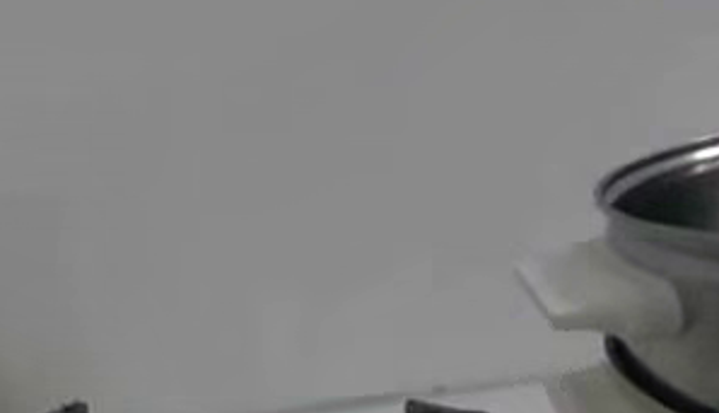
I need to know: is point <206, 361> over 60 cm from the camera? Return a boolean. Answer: true
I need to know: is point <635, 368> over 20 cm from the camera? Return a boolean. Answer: true
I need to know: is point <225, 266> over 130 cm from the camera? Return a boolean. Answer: false
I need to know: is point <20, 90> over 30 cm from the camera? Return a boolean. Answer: true
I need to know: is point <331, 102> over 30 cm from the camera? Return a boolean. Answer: true
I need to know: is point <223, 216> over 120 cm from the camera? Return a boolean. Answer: false
